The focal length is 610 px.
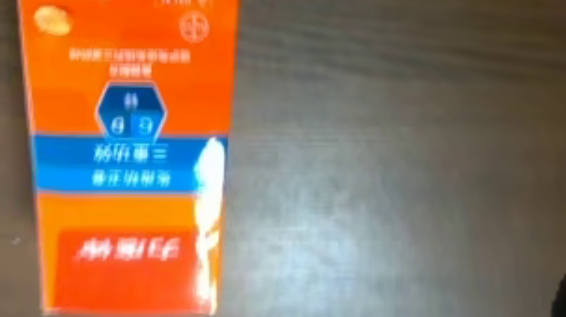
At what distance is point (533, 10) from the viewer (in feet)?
0.805

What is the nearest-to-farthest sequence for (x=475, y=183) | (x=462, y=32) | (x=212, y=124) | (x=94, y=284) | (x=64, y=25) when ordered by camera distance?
1. (x=64, y=25)
2. (x=212, y=124)
3. (x=94, y=284)
4. (x=462, y=32)
5. (x=475, y=183)

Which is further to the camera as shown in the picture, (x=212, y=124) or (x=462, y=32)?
(x=462, y=32)

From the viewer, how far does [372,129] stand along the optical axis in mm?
258

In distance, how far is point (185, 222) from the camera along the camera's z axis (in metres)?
0.217

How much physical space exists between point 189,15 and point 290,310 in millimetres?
167

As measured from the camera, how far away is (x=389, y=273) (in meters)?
0.297

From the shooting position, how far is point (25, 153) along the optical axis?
236 millimetres

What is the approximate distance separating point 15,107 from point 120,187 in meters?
0.060

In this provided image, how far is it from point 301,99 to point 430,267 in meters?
0.110

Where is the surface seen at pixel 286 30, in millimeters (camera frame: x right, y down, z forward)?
(1, -49, 231)

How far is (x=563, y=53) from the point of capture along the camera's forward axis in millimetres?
257

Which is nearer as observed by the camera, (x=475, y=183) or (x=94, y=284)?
(x=94, y=284)

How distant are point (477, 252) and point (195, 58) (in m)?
0.178

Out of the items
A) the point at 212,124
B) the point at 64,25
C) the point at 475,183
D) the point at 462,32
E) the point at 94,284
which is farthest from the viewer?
the point at 475,183

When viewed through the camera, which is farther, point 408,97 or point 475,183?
point 475,183

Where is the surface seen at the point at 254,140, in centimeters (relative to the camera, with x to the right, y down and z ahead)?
(-1.2, -0.8, 25.1)

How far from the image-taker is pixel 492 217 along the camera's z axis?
29.1cm

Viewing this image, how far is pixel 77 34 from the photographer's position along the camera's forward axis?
178 mm

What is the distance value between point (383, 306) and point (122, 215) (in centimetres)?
15.0

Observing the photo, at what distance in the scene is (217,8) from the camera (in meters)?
0.183

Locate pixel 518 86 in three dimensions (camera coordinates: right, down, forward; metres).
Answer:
(0.096, -0.030, 0.261)

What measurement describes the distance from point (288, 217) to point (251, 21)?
0.299ft
